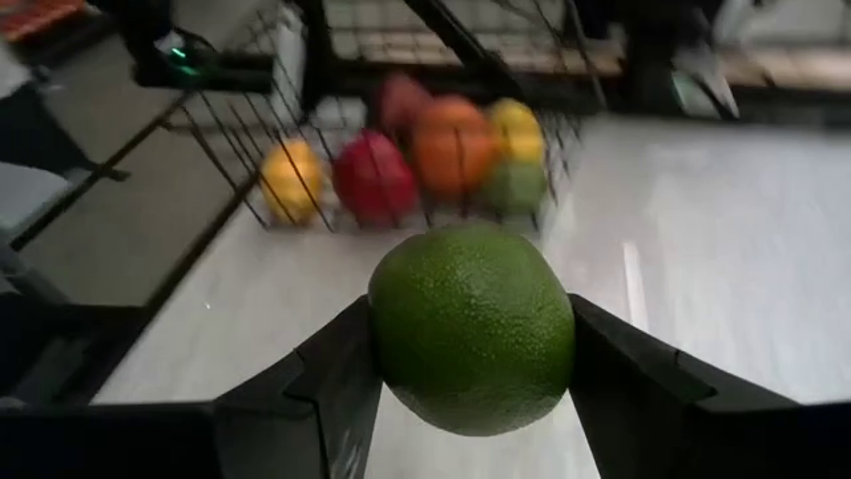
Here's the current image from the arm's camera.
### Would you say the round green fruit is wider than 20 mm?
Yes

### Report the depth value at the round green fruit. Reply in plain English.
The round green fruit has a depth from the camera of 82 mm.

